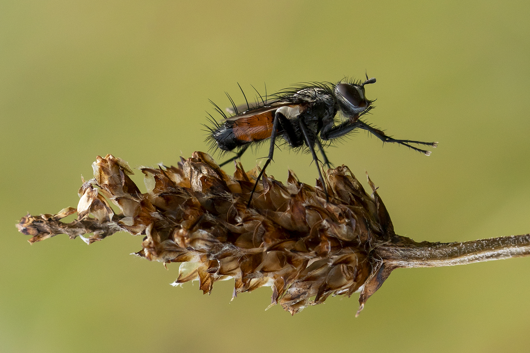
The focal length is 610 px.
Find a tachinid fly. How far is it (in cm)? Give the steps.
Pixel: (299, 121)
Edges: (210, 131), (436, 143)
Size in the image = sqrt((436 - 210)^2 + (143 - 131)^2) = 226 px
Real size: about 1.2 cm
Depth = focal length * real size / size in the image = 610 * 1.2 / 226 = 3.2 cm
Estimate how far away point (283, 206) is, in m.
0.026
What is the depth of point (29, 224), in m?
0.024
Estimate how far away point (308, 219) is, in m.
0.025
